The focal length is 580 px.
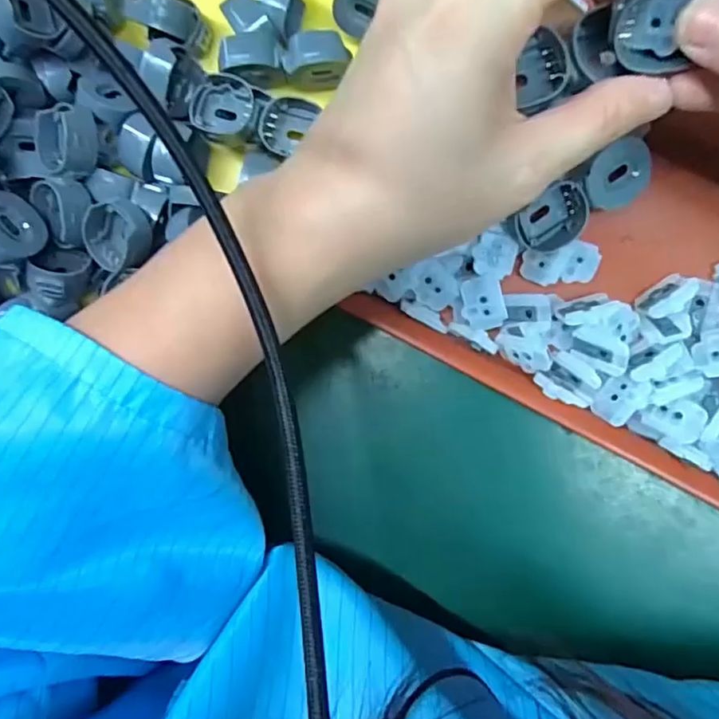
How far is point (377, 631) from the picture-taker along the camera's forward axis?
0.629 ft

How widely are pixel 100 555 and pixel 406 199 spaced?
6.16 inches

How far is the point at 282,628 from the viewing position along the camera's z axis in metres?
0.19

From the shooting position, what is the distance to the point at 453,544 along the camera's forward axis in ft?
0.87

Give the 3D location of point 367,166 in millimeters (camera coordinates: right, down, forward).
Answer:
(2, -54, 159)

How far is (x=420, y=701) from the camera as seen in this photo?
6.72 inches

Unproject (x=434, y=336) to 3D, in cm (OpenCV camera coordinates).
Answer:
(3.1, -0.9, 23.5)

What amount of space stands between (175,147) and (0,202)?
4.92 inches

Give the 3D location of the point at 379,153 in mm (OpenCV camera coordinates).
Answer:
(5, -56, 156)

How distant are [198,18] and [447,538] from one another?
0.26 meters

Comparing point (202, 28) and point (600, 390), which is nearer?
point (600, 390)

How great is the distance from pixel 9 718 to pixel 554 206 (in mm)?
244

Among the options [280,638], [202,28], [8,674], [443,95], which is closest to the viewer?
[443,95]

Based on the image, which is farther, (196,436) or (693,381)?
(693,381)

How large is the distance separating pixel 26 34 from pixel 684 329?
27.8 cm

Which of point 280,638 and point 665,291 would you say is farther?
point 665,291

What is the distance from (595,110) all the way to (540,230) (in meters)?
0.07

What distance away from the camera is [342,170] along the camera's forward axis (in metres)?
0.16

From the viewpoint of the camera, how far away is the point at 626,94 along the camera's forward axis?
16.7 centimetres

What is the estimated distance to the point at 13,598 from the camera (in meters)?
0.18

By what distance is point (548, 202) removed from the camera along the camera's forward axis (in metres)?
0.23

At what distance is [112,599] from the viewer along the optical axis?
18.3 centimetres

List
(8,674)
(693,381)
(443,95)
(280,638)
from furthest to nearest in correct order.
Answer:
(693,381)
(280,638)
(8,674)
(443,95)
